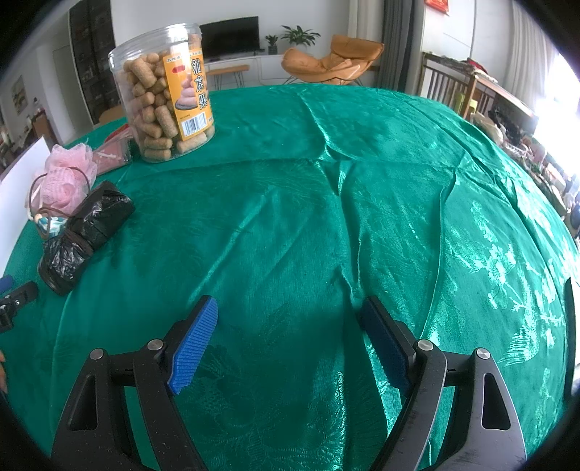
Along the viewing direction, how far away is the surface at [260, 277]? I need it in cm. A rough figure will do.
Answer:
I'd estimate 12 cm.
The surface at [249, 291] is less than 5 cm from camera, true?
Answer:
No.
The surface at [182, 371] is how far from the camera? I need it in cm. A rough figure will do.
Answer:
Approximately 6 cm.
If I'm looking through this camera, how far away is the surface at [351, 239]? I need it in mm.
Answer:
Its depth is about 135 mm.
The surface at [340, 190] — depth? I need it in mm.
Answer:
The camera is 163 mm from the surface at [340, 190].
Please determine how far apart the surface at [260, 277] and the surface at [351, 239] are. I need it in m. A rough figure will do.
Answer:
The distance is about 0.06 m.
